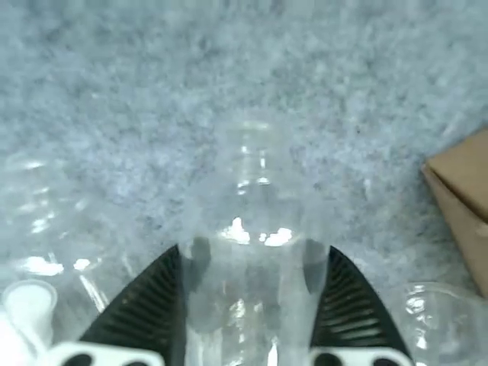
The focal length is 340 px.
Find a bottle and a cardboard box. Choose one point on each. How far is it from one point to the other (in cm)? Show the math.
Bottle: pixel (256, 267), depth: about 11.3 cm
Cardboard box: pixel (456, 173), depth: about 9.3 cm
Offset in the image plane: about 6.2 cm
Depth offset = 11.3 - 9.3 = 2.0 cm
Total distance = sqrt(offset in the image plane^2 + depth offset^2) = sqrt(6.2^2 + 2.0^2) = 6.5 cm
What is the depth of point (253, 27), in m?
0.09
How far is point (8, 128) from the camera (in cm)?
10.6
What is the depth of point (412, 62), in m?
0.10
